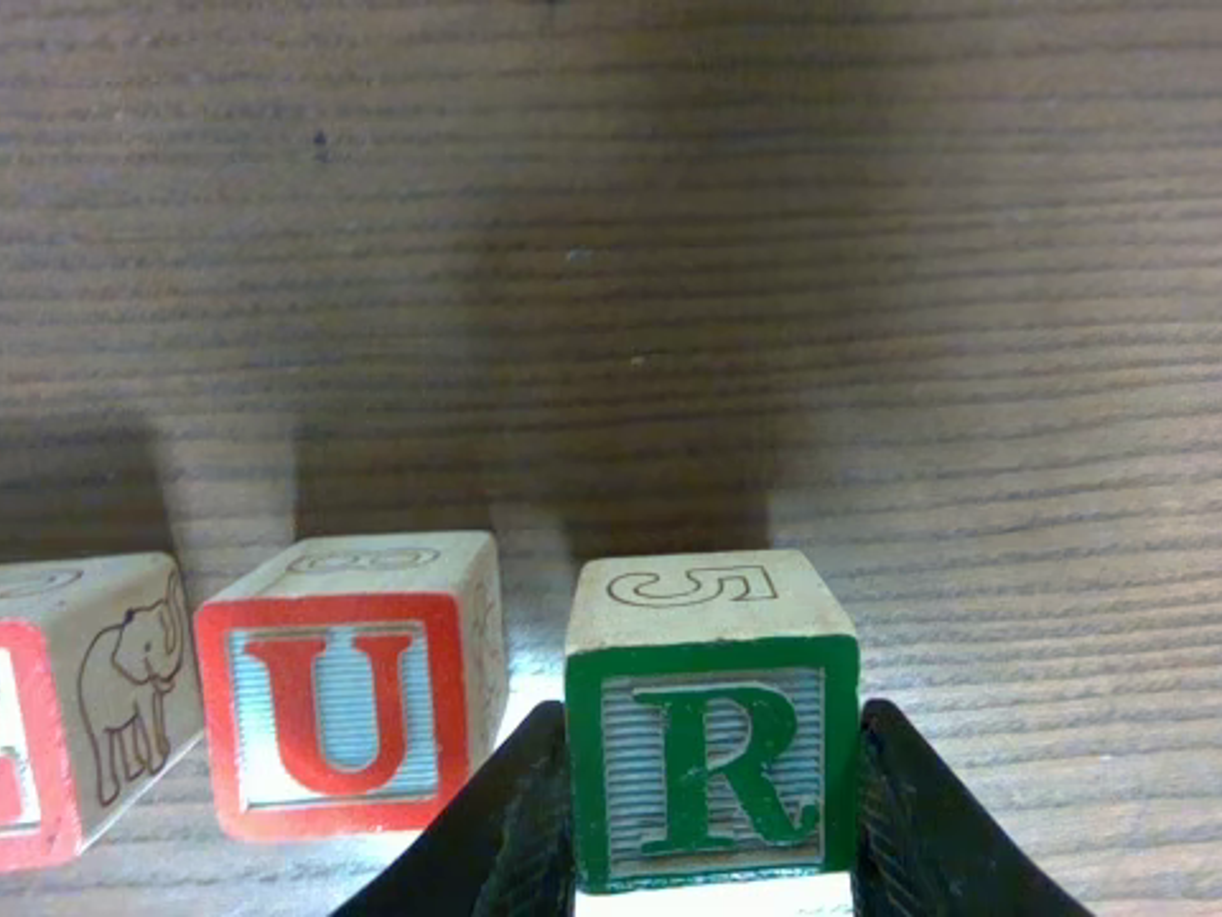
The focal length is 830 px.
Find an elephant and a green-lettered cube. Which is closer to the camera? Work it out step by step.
Elephant: at (136, 650), depth ≈ 10.9 cm
Green-lettered cube: at (711, 638), depth ≈ 8.1 cm
Depths: 8.1 < 10.9
Closer to the camera: green-lettered cube
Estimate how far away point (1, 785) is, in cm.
9.4
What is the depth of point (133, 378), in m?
0.117
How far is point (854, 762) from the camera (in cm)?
8.1
